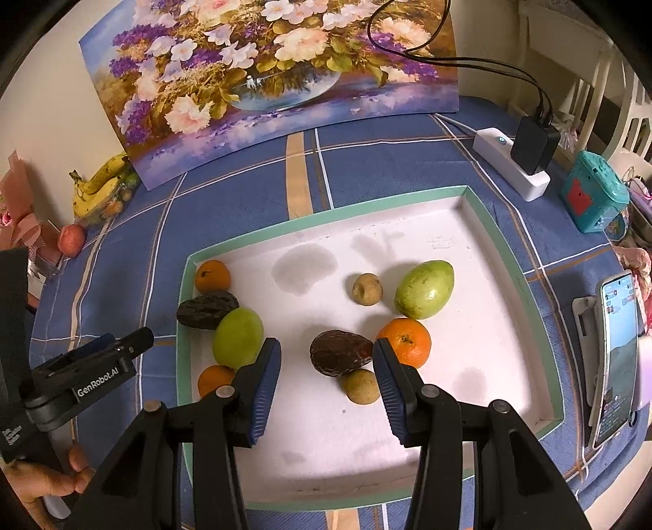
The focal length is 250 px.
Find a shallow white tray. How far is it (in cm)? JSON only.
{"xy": [327, 451], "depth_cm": 15.3}
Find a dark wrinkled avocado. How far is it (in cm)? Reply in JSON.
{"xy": [338, 352], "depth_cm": 15.9}
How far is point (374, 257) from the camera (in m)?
0.217
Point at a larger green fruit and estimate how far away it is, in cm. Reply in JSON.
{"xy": [424, 291], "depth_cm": 16.0}
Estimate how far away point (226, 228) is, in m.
0.266
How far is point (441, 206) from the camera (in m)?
0.223
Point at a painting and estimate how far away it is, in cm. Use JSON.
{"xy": [268, 81], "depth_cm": 27.1}
